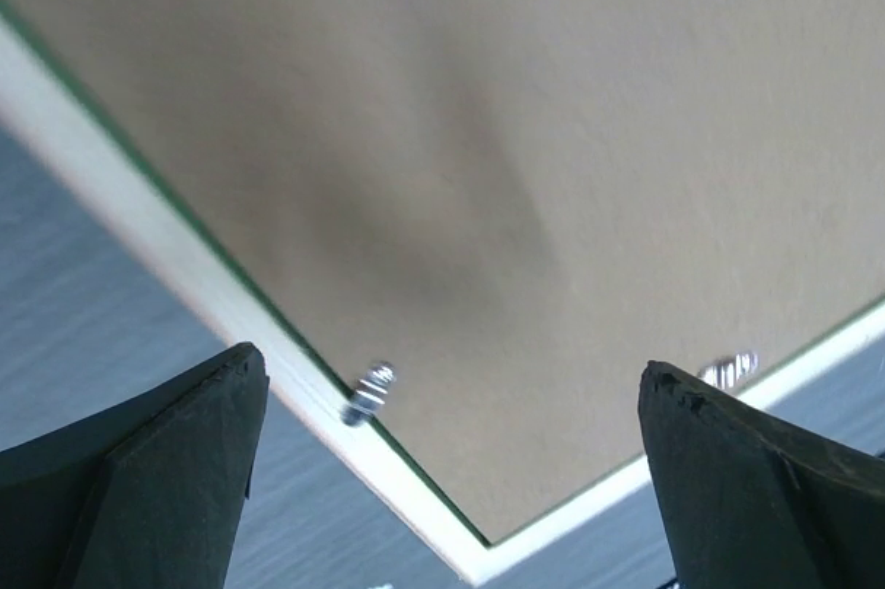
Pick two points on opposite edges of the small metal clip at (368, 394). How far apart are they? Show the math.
Real span ≈ 2.3 cm
Edge pixels: (353, 426), (385, 362)
Span in pixels = √((385 - 353)² + (426 - 362)²) = 72 px
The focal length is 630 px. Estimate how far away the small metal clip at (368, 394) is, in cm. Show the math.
Depth = focal length × real span / span in pixels = 630 × 2.3 / 72 = 20.1 cm
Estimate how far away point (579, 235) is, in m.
0.19
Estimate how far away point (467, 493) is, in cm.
22.1
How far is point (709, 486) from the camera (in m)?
0.11
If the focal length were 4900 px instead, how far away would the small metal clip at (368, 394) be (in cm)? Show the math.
Depth = focal length × real span / span in pixels = 4900 × 2.3 / 72 = 156.5 cm
